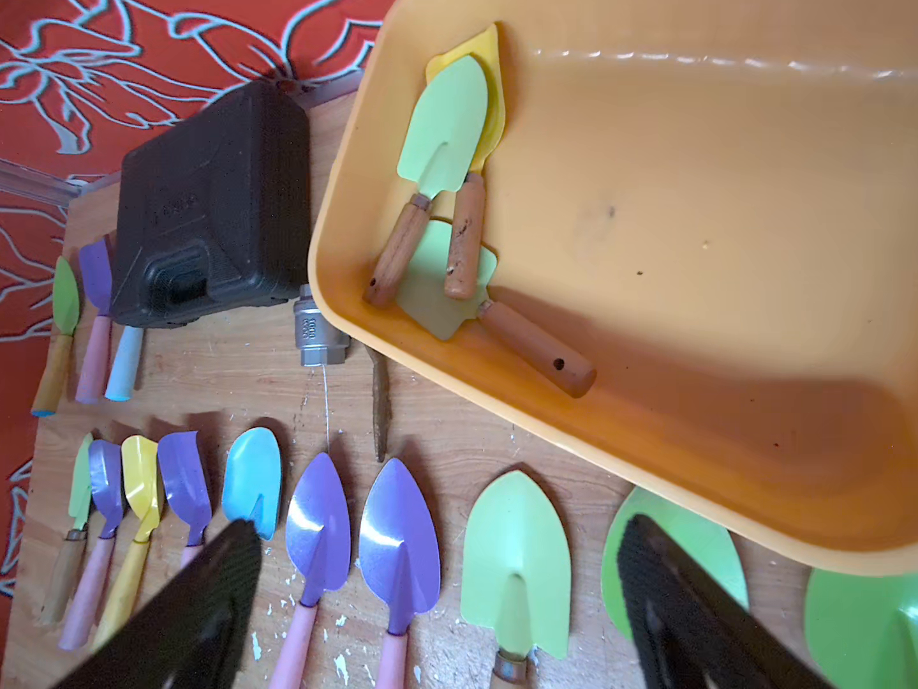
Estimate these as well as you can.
Query: Please identify whether the storage box near x=736, y=221 or the top shovel near x=441, y=128 is farther from the gripper's fingertips.
Result: top shovel
Query: Which way must the yellow shovel near x=488, y=51 move to reach the storage box near x=736, y=221, left or right?
Result: right
Query: To get to the storage box near x=736, y=221, does the yellow shovel near x=488, y=51 need to travel up or down in the frame?
Result: down
